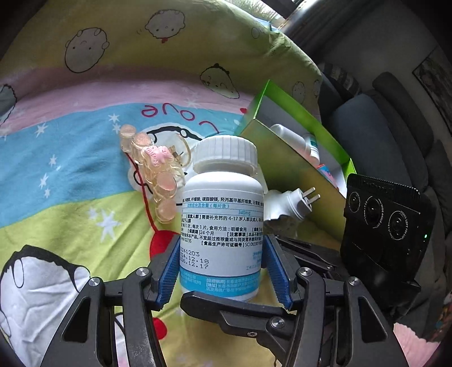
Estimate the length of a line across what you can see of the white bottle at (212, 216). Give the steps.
Real size ≈ 4.8 cm
Endpoints: (181, 215), (262, 218)
Size in the image = √((262 - 181)² + (218 - 215)²) = 81 px
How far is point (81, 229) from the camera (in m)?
0.100
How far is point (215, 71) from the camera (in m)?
0.311
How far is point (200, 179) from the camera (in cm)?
9.6
